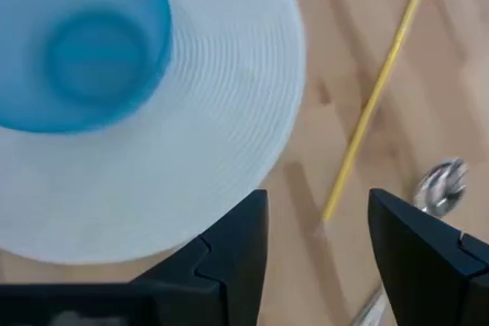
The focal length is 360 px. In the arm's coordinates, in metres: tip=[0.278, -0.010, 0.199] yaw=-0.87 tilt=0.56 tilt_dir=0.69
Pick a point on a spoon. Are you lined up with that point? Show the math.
Spoon: at (439, 187)
Where the gripper would land: (302, 216)
Error right in the image ≈ 0.126 m
Error up in the image ≈ 0.026 m
Image right, in the arm's axes = (cos(yaw), sin(yaw)) = (cos(-0.87), sin(-0.87)) = (0.645, -0.764)
Image up, in the arm's axes = (-sin(yaw), cos(yaw)) = (0.764, 0.645)
Move = error right × image right + error up × image up = 0.126 × (0.645, -0.764) + 0.026 × (0.764, 0.645) = (0.101, -0.079) m
Target = tip + move = (0.278, -0.010) + (0.101, -0.079) = (0.379, -0.089) m
Length of the move = √(0.101² + (-0.079)²) = 0.128 m
Lined up (within 0.02 m)? 0.128 ≥ 0.02, so no
